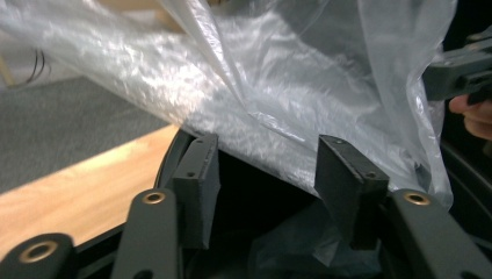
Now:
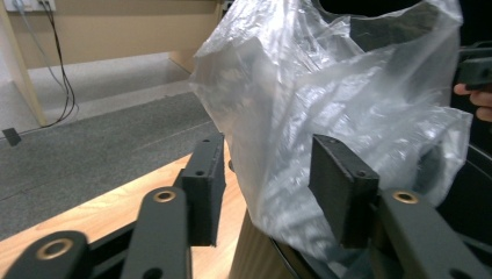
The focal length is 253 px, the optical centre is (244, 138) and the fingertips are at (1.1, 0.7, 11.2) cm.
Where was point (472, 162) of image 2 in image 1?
[453, 171]
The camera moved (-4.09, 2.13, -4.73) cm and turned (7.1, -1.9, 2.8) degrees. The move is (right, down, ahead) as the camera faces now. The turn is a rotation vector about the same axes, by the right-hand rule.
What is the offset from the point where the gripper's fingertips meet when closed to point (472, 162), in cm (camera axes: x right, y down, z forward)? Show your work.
Match in image 1: (453, 171)
Lens distortion: small
Corrected for the turn = (453, 171) rotated by (-7.1, 1.9, -2.8) degrees = (475, 194)
Parallax in y = 194 - 162 = 32 px
Pixels from centre = 194 - 138 = 56 px
Depth = (focal length * move down - pixels from centre * move ahead) / parallax = (253 * 2.13 - 56 * (-4.73)) / 32 = (538.89 - (-264.88)) / 32 = 803.77 / 32 = 25.1 cm
Right of the camera ~ 23.0 cm
Down from the camera ~ 2.3 cm
From the fingertips = (right, down, depth) - fingertips = (23.0, 2.3, 25.1) - (1.1, 0.7, 11.2) = (21.9, 1.6, 13.9) cm
If I closed now, would that point be between the fingertips? no
